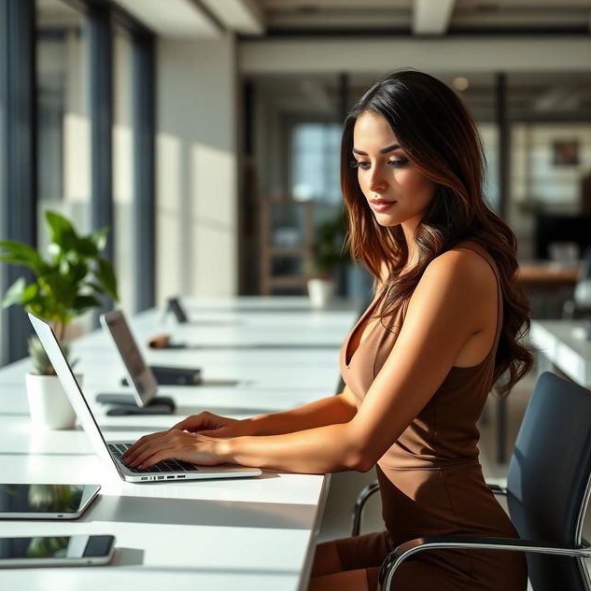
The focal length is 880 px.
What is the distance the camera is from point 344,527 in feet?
9.53

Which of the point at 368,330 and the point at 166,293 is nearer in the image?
the point at 368,330

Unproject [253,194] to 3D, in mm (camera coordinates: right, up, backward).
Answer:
(-378, 906, -7948)

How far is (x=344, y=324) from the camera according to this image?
4.38 metres

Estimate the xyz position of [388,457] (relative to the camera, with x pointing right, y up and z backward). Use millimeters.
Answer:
(167, -288, -1579)

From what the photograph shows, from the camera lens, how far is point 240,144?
7.55m

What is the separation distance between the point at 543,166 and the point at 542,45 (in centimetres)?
160

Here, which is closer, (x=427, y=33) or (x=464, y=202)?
(x=464, y=202)

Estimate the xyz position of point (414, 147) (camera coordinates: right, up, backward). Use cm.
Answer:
(20, 25, -153)

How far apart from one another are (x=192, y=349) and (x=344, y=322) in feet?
3.95

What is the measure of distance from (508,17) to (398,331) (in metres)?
6.48

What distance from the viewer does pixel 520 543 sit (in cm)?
139

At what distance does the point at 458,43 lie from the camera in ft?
24.4

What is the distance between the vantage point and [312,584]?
155 centimetres

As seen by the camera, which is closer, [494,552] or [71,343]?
[494,552]

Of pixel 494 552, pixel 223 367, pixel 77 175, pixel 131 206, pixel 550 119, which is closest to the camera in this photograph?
pixel 494 552

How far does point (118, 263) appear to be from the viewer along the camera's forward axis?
650cm

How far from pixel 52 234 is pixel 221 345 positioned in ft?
4.23

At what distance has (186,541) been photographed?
1.25 metres

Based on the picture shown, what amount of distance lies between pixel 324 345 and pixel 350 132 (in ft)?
6.20

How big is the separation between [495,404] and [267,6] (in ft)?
11.9

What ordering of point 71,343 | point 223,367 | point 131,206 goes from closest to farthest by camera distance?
point 223,367
point 71,343
point 131,206

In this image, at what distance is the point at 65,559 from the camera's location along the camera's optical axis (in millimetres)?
1146
